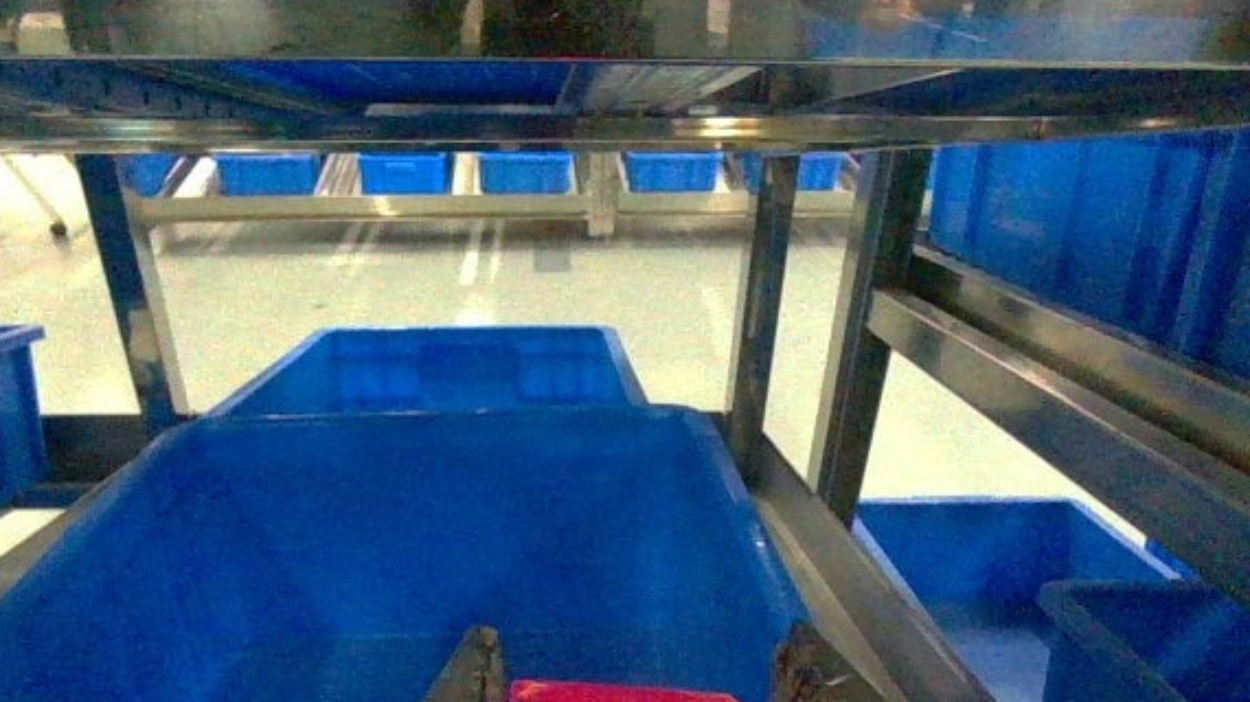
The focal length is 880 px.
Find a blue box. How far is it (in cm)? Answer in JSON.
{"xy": [400, 369], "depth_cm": 100.2}
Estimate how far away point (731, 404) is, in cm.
98.8
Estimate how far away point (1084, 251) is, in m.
0.675
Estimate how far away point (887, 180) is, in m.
0.858
